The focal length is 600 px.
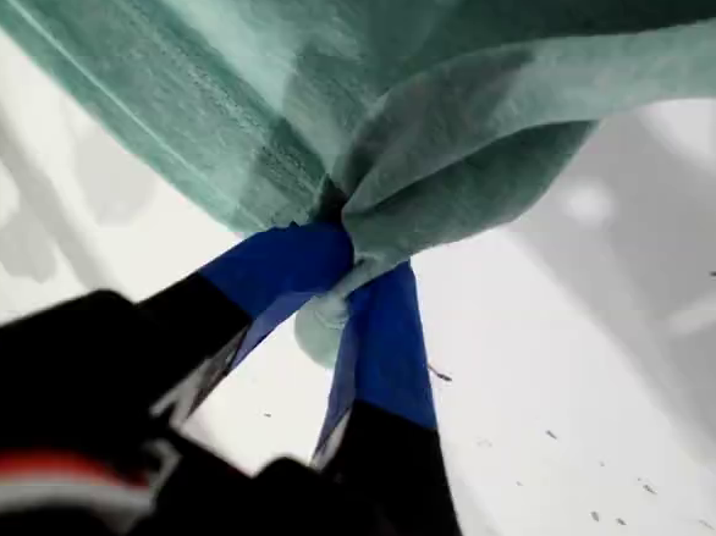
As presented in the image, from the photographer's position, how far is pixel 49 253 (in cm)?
34.6

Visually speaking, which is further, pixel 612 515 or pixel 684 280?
pixel 612 515

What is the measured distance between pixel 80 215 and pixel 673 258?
27.3 cm

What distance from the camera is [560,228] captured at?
0.175m

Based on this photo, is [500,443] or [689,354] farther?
[500,443]

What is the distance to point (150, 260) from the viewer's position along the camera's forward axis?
30.0 centimetres

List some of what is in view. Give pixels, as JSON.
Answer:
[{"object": "mint-green cloth", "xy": [463, 160]}]

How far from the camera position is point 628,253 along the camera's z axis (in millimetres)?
167

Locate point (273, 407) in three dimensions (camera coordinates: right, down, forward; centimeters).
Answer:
(-4.4, 7.2, 30.8)

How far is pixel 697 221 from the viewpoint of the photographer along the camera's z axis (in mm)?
153

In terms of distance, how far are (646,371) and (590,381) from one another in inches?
0.73

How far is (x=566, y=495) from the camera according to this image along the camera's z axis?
22.8 cm

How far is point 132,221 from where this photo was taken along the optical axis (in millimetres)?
290

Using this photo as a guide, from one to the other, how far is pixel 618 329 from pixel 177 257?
0.645ft

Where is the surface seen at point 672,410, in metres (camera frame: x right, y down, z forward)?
(0.096, 0.044, 0.184)

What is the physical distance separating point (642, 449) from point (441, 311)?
0.079 metres

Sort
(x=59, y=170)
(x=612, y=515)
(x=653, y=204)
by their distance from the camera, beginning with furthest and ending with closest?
(x=59, y=170) → (x=612, y=515) → (x=653, y=204)

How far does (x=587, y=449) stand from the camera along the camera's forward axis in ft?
0.691
